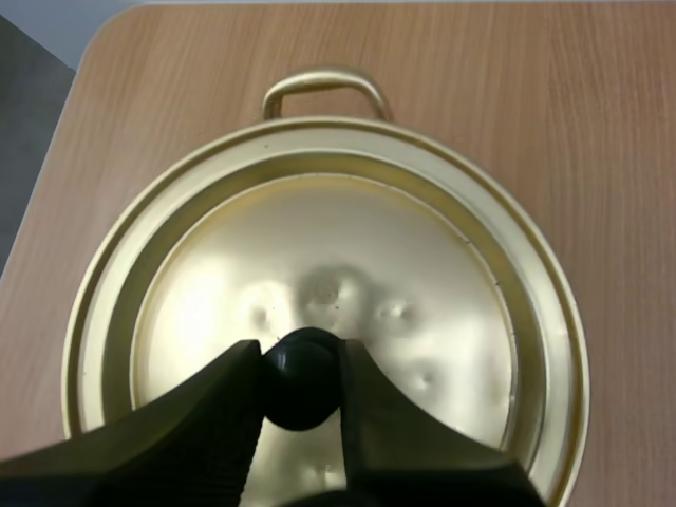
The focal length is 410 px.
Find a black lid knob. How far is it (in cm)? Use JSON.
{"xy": [301, 378], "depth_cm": 11.5}
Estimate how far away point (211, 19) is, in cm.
29.5
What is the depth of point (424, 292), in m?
0.15
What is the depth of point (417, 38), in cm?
25.6
